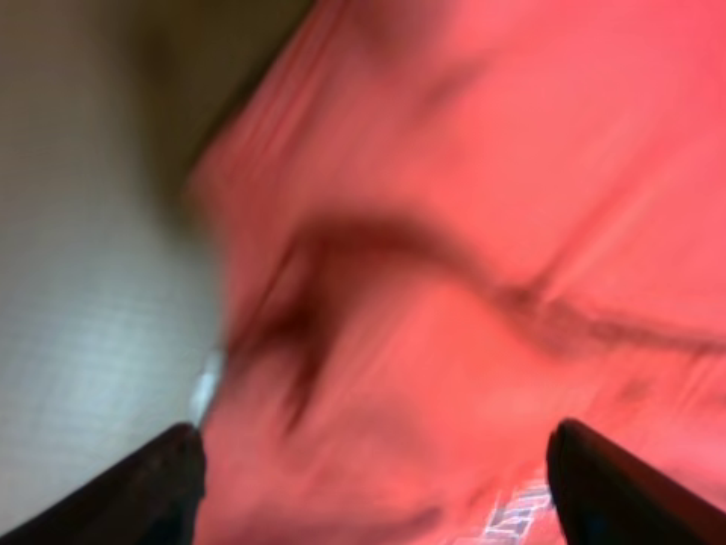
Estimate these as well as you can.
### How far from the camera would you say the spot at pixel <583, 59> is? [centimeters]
21.7 centimeters

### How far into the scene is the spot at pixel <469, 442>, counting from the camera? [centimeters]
24.6 centimeters

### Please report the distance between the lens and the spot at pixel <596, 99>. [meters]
0.224 meters

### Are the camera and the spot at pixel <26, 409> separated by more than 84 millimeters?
Yes

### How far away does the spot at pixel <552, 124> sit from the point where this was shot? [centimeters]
22.0 centimeters

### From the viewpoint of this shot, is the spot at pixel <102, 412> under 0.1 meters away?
No

